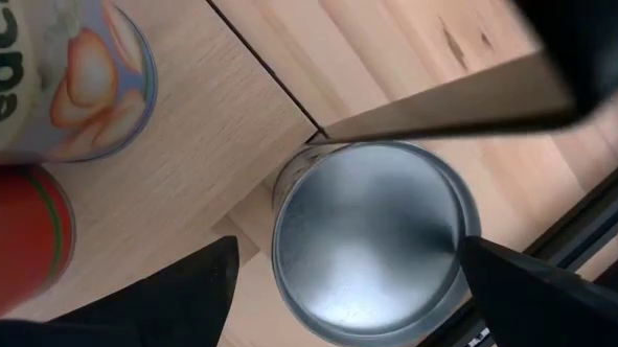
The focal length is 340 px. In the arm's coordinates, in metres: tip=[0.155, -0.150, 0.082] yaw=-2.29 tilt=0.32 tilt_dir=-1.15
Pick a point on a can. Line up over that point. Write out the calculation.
Can: pixel (73, 71)
Where the gripper would land: (351, 242)
Offset right in the image ≈ -0.075 m
Offset up in the image ≈ 0.050 m
Image right, in the arm's axes = (cos(yaw), sin(yaw)) = (cos(-2.29), sin(-2.29)) = (-0.659, -0.752)
Image up, in the arm's axes = (-sin(yaw), cos(yaw)) = (0.752, -0.659)
Move = offset right × image right + offset up × image up = -0.075 × (-0.659, -0.752) + 0.050 × (0.752, -0.659) = (0.087, 0.023) m
New position = tip + move = (0.155, -0.150) + (0.087, 0.023) = (0.242, -0.127) m
Length of the move = √(0.087² + 0.023²) = 0.090 m
Lined up before the move (within 0.02 m)? 0.090 ≥ 0.02, so no
